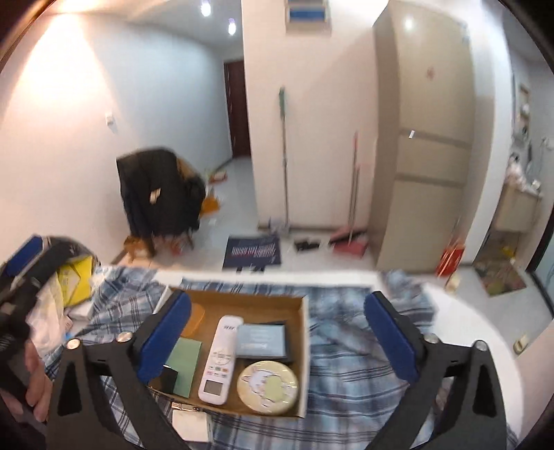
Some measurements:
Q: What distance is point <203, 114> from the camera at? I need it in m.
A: 2.94 m
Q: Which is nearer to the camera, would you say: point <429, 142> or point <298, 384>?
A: Point <298, 384>
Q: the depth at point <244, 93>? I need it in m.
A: 3.50 m
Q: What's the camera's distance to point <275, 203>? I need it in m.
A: 1.75 m
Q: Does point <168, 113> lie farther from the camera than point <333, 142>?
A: Yes
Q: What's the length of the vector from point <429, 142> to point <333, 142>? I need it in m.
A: 0.71 m
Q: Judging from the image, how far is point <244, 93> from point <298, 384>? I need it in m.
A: 4.41 m
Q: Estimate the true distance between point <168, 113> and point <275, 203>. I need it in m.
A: 1.87 m
